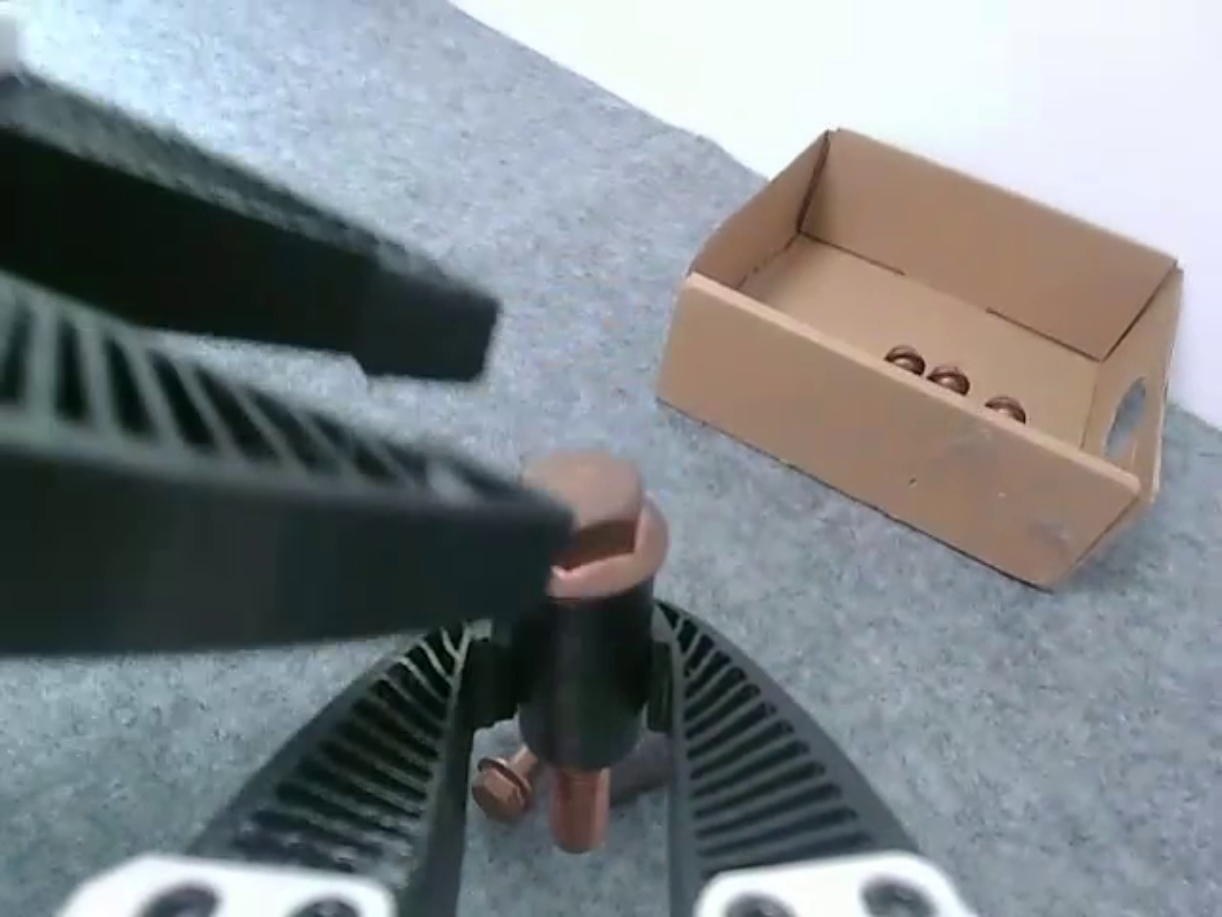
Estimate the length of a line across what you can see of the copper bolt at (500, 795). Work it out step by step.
Actual size ≈ 1.8 cm
Edge pixels: (494, 819), (512, 757)
Apparent size = √((512 − 494)² + (819 − 757)²) = 65 px
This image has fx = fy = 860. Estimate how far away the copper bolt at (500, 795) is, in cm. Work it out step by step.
Distance from the camera = focal length × actual size ÷ apparent size = 860 × 1.8 ÷ 65 = 23.8 cm
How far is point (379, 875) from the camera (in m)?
0.077
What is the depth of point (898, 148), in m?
0.465
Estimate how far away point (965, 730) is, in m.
0.308
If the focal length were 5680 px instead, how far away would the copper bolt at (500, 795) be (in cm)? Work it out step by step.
Distance from the camera = focal length × actual size ÷ apparent size = 5680 × 1.8 ÷ 65 = 157.3 cm
